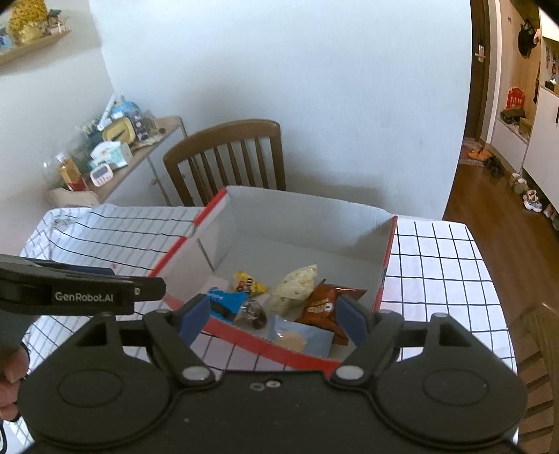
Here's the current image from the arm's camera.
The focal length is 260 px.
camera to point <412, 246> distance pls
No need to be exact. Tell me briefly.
About 407 mm.

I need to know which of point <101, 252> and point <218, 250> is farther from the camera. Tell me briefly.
Point <101, 252>, by depth.

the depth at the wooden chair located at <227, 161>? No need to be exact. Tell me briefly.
Estimated at 995 mm.

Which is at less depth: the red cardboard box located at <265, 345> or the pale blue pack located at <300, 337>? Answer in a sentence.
The red cardboard box sits closer.

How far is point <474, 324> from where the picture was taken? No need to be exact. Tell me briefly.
About 282 mm from the camera.

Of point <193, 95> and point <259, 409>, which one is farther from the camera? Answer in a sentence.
The more distant is point <193, 95>.

